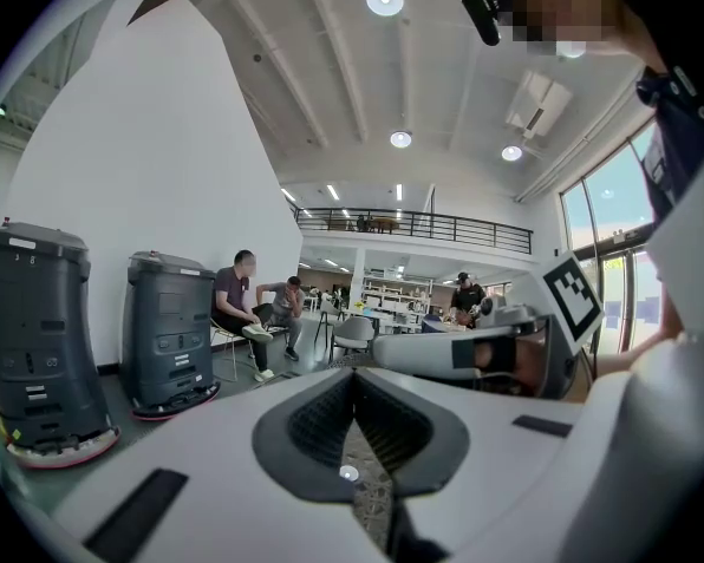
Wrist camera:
The point at (228,222) lies at roughly 5.9 feet from the camera.
A straight line from the point at (482,282) to the point at (349,223) would be 18.1 feet long.
Comparing the point at (482,282) and the point at (451,174), the smaller distance from the camera belongs to the point at (451,174).
